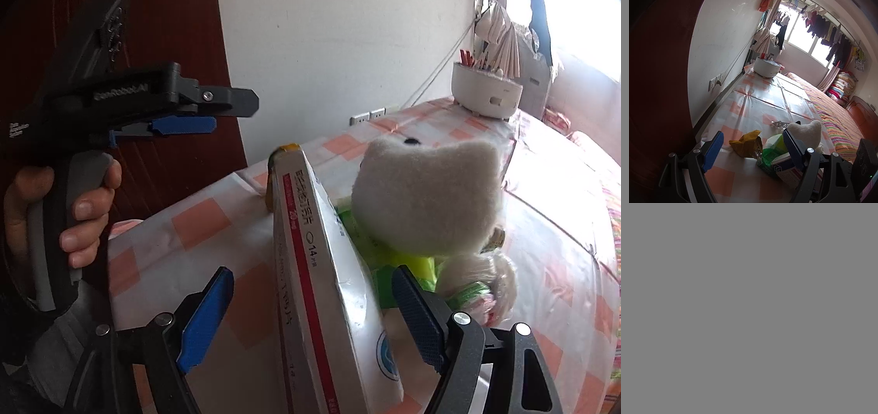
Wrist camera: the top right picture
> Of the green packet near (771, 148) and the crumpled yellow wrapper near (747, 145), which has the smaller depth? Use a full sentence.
Between the green packet near (771, 148) and the crumpled yellow wrapper near (747, 145), the one that comes first in depth is the crumpled yellow wrapper.
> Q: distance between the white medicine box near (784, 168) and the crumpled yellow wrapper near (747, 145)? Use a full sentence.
The white medicine box near (784, 168) and the crumpled yellow wrapper near (747, 145) are 8.3 cm apart.
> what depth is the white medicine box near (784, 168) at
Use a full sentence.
The distance from the camera to the white medicine box near (784, 168) comes out to 13.5 cm.
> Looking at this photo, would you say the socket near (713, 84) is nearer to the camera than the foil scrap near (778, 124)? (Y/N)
N
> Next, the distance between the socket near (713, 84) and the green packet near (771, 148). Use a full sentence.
The vector from the socket near (713, 84) to the green packet near (771, 148) has a length of 61.3 cm.
